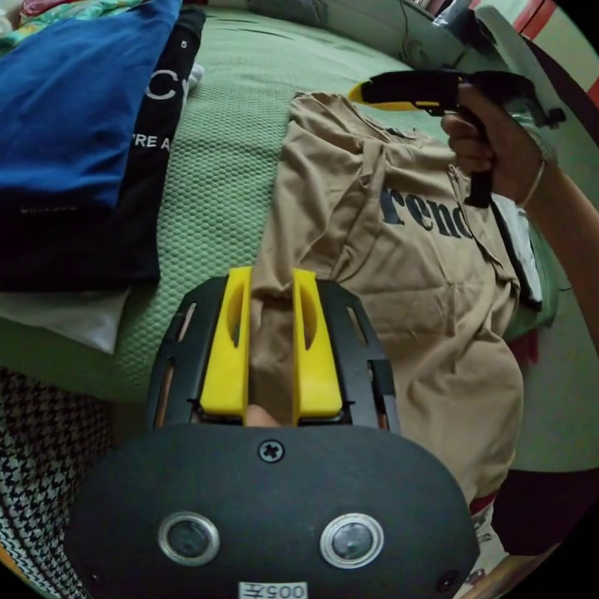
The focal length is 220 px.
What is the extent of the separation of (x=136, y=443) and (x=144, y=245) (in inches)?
5.88

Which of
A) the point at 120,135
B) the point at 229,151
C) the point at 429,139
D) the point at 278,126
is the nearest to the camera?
the point at 120,135

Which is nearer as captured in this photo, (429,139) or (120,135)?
(120,135)

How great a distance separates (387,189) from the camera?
0.880ft

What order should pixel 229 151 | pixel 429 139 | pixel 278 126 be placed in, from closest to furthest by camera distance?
pixel 229 151
pixel 278 126
pixel 429 139

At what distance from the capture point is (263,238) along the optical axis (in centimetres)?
20.1

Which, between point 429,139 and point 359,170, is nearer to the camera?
point 359,170

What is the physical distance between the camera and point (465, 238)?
1.030 feet

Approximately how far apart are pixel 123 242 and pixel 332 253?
185 mm

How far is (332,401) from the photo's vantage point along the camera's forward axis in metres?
0.069

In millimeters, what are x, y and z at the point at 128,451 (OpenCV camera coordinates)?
(-45, 43, 41)

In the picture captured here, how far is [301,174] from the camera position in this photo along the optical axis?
21.8 centimetres

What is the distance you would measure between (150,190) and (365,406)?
198 mm

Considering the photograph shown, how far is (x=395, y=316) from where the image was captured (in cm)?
23.3

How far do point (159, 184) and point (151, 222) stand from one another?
0.034 metres

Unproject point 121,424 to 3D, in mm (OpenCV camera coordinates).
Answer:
(-486, 368, 438)

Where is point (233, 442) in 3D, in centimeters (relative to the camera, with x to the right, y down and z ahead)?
(-1.6, 3.8, 5.0)

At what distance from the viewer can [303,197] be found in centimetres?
21.5

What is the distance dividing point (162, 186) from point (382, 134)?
348 mm

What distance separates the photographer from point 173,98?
0.417ft

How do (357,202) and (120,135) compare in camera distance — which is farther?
(357,202)

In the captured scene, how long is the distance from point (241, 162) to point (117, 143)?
13.2 cm

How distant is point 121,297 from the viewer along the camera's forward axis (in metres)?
0.141
